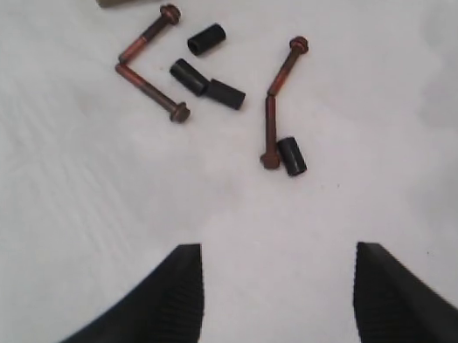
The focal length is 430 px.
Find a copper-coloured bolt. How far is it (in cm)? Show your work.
Pixel: (170, 11)
Edges: (130, 61), (175, 7)
Span in the image = √((175 − 130)² + (61 − 7)²) = 70 px
Actual span ≈ 6.7 cm
Depth = focal length × actual span ÷ span in the image = 430 × 6.7 ÷ 70 = 41.2 cm
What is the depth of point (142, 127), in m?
0.373
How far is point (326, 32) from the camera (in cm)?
47.6
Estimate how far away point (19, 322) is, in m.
0.300
